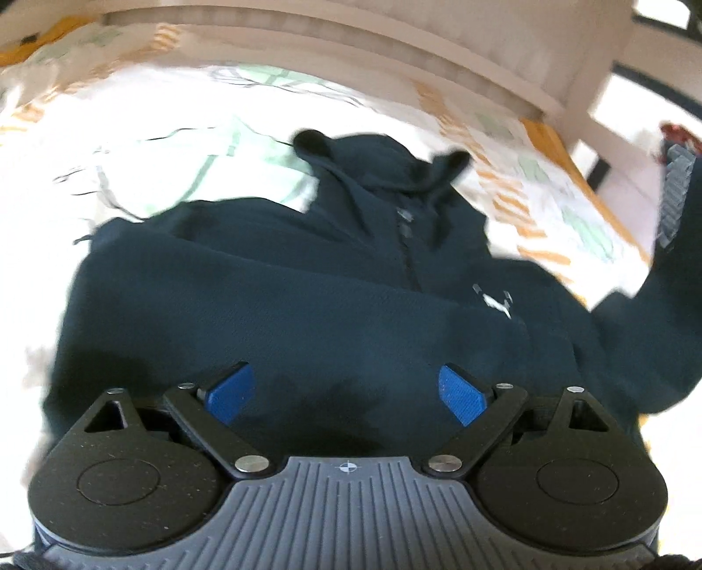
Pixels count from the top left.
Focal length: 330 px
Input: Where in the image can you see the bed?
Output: (x=132, y=114)
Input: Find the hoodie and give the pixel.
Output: (x=307, y=285)
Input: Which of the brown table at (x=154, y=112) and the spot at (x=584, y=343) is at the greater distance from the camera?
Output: I'd need a view that shows the brown table, and this one doesn't.
